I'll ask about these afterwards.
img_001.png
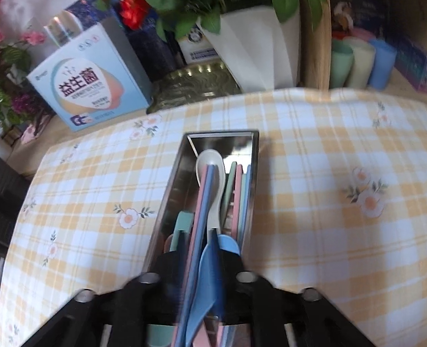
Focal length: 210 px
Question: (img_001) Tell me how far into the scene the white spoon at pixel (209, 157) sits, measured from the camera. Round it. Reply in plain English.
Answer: Roughly 10 inches from the viewpoint.

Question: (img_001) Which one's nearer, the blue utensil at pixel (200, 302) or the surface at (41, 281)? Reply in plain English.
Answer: The blue utensil at pixel (200, 302) is nearer.

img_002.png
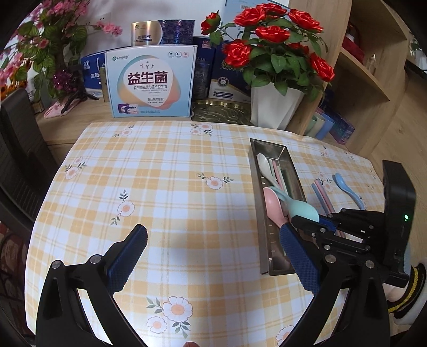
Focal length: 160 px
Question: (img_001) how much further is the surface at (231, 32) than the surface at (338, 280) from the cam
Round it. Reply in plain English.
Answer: 3 inches behind.

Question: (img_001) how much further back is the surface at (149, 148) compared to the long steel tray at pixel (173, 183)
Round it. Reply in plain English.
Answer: The gap is 4 inches.

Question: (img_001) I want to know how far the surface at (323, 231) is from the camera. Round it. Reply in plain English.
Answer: That's 8 inches.

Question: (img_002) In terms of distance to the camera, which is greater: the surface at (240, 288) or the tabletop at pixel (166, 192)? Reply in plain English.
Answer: The tabletop at pixel (166, 192) is further.

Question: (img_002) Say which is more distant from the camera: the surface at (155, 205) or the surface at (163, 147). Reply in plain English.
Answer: Probably the surface at (163, 147).

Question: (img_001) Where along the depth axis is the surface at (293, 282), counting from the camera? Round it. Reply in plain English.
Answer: Roughly 7 inches.

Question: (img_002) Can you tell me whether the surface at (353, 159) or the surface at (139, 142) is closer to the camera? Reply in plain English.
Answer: Closer: the surface at (139, 142)

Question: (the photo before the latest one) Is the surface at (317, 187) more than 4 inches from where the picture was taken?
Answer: Yes

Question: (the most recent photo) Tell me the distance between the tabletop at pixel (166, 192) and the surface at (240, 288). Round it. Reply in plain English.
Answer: Around 8 inches.

